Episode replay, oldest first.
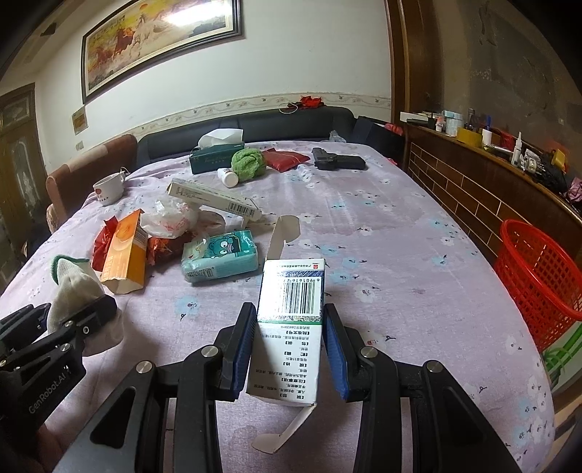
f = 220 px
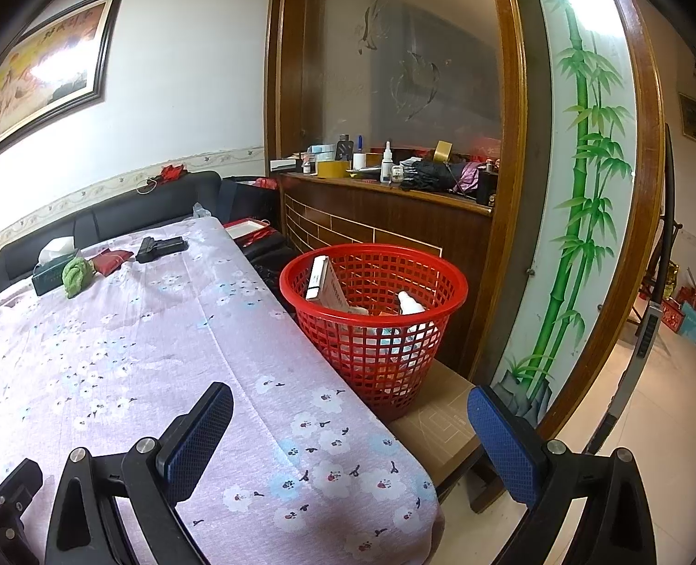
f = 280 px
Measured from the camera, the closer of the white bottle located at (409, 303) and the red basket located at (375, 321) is the red basket.
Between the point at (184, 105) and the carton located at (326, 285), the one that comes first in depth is the carton located at (326, 285).
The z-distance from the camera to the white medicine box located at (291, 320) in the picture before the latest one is 0.105 meters.
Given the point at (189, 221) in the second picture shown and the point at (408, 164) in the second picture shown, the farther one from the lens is the point at (189, 221) in the second picture shown.
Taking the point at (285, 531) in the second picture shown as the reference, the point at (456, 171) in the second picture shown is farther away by 0.445 meters.
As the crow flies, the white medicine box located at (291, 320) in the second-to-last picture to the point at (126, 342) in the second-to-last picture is 0.161 meters.
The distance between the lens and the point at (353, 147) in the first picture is 0.624 meters.
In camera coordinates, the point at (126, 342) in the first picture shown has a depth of 0.150 meters.
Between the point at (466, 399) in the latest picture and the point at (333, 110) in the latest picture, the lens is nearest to the point at (466, 399) in the latest picture.
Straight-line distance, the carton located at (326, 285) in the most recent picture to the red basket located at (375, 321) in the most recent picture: 0.070 meters.
